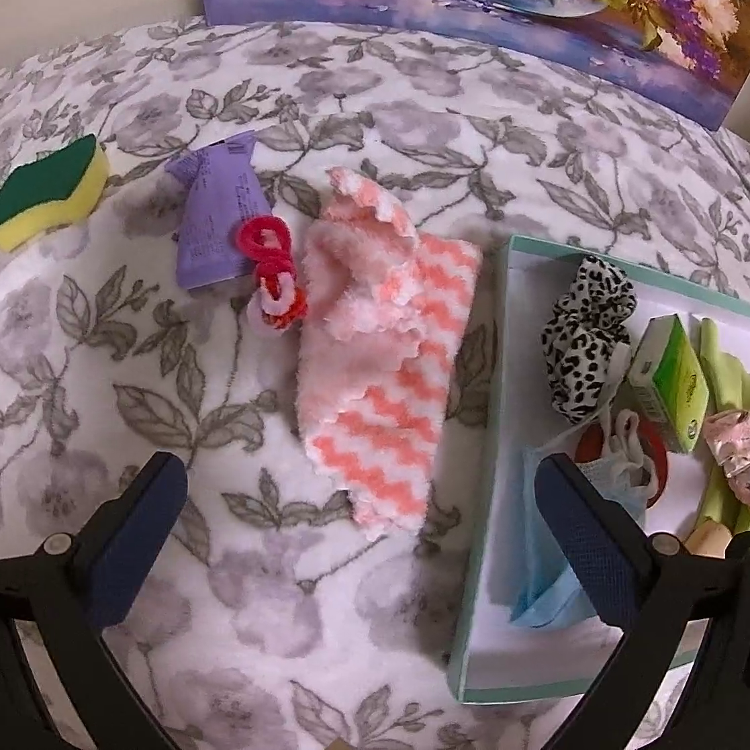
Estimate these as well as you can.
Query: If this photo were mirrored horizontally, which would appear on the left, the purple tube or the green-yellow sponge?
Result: the purple tube
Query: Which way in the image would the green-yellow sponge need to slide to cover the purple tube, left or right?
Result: right
